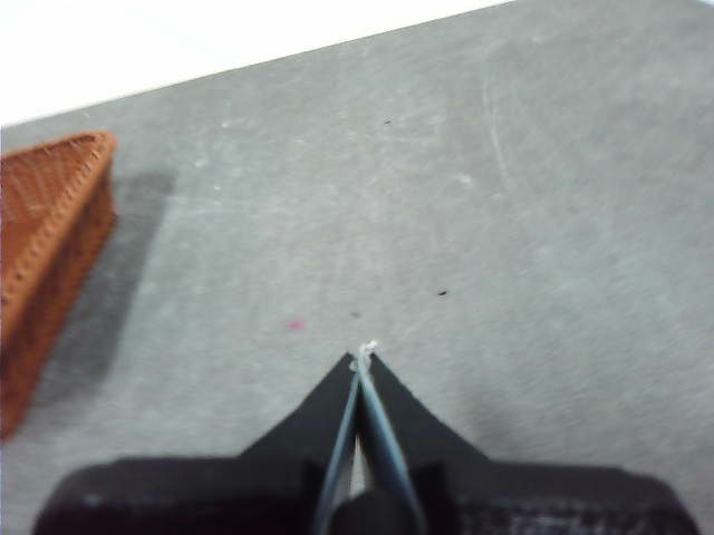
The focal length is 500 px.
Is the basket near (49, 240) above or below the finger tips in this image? above
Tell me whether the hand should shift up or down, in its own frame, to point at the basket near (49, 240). down
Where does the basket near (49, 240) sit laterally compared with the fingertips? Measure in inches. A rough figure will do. left: 8 inches
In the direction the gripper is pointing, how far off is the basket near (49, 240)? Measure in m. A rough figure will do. 0.18 meters
